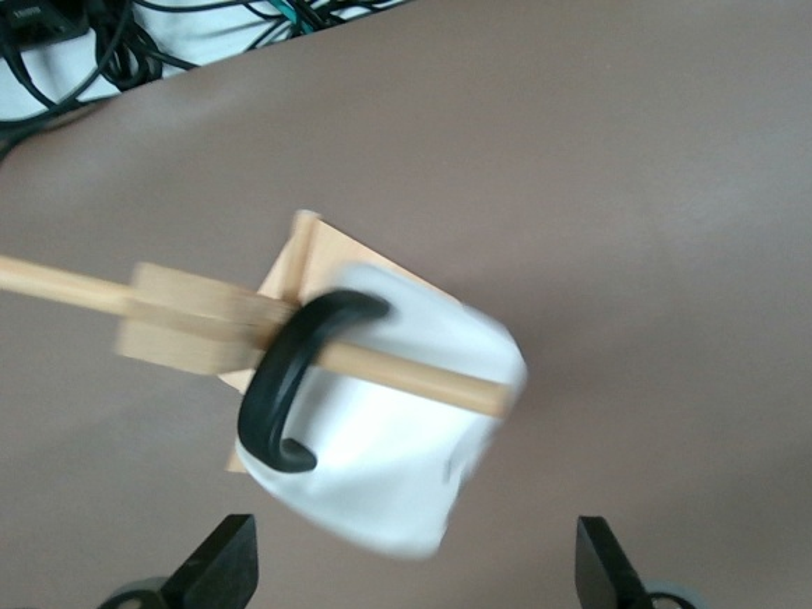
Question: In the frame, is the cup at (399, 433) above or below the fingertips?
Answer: Above

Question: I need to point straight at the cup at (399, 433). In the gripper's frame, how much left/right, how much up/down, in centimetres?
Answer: left 0.8; up 2.8

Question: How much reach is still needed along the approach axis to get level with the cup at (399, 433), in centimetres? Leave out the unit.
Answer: 2.7

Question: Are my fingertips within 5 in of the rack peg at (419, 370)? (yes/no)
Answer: Yes

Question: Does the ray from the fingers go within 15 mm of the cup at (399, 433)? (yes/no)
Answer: No

